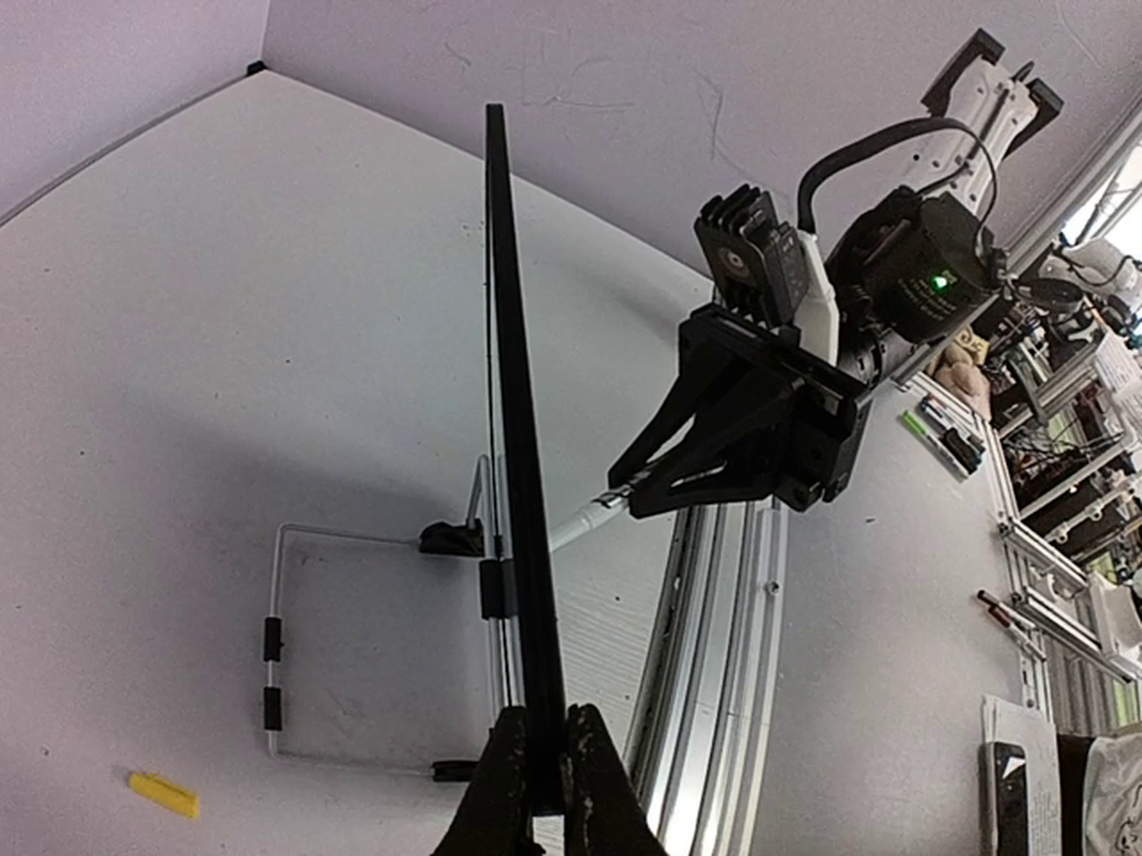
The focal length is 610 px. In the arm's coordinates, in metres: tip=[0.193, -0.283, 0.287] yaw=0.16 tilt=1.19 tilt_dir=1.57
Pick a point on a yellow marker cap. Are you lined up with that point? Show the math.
Yellow marker cap: pixel (148, 785)
Going straight down, the gripper lands at: (379, 803)
Offset right in the image ≈ -0.135 m
Offset up in the image ≈ -0.020 m, after correcting for the viewing angle (in raw pixels, the point is above the landing spot)
Image right, in the arm's axes = (cos(yaw), sin(yaw)) = (cos(0.16), sin(0.16)) = (0.987, 0.159)
Image up, in the arm's axes = (-sin(yaw), cos(yaw)) = (-0.159, 0.987)
Move = offset right × image right + offset up × image up = -0.135 × (0.987, 0.159) + (-0.020) × (-0.159, 0.987) = (-0.130, -0.041) m
Target = tip + move = (0.193, -0.283) + (-0.130, -0.041) = (0.063, -0.324) m
Length of the move = √((-0.130)² + (-0.041)²) = 0.136 m
Lined up (within 0.02 m)? 0.136 ≥ 0.02, so no
